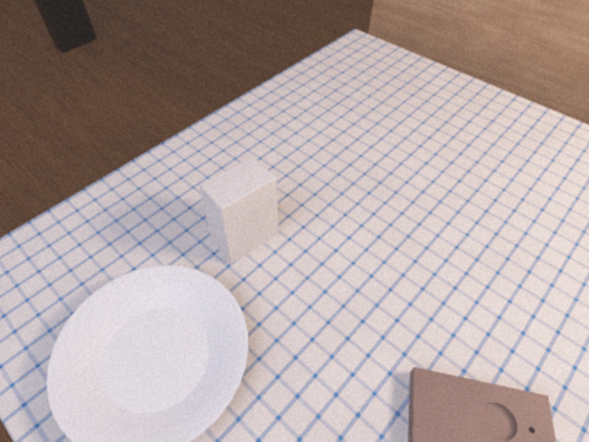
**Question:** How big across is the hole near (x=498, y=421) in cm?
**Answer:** 2.7

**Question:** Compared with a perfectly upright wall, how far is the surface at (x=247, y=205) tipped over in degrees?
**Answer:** 0

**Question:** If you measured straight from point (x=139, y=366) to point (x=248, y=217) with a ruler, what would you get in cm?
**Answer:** 16.2

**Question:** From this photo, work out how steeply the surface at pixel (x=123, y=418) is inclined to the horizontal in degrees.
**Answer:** 26

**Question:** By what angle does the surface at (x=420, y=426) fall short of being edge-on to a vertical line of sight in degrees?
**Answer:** 90

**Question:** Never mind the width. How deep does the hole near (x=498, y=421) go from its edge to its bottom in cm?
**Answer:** 0.3

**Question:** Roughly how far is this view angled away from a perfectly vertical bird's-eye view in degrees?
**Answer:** 39

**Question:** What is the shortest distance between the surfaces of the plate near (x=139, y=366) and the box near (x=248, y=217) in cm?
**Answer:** 3.1

